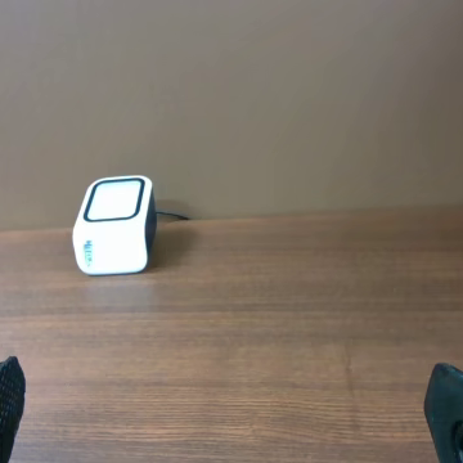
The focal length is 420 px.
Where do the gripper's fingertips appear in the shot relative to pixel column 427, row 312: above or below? below
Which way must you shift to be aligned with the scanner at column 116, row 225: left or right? left
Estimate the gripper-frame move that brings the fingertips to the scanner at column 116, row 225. left by 5.3 inches; down by 5.3 inches; forward by 15.4 inches
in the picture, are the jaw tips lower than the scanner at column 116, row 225 yes
